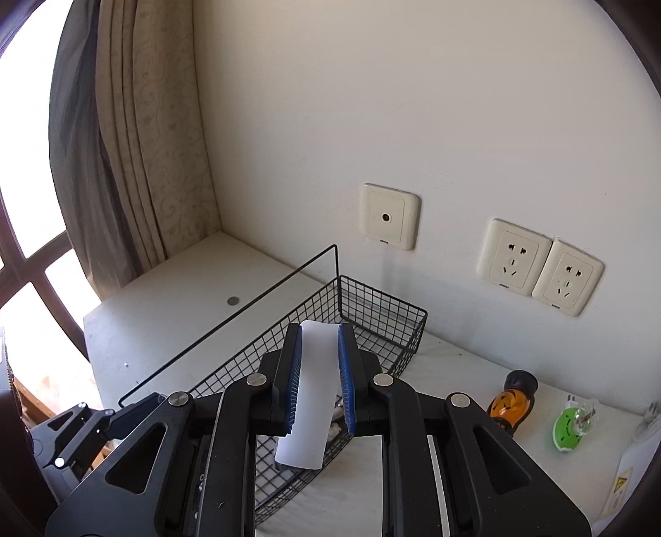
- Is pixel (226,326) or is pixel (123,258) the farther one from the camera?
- pixel (123,258)
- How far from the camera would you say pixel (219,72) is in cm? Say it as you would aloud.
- forty centimetres
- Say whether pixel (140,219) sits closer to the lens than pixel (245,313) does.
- no
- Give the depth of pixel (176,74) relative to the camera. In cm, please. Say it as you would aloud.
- forty-one centimetres
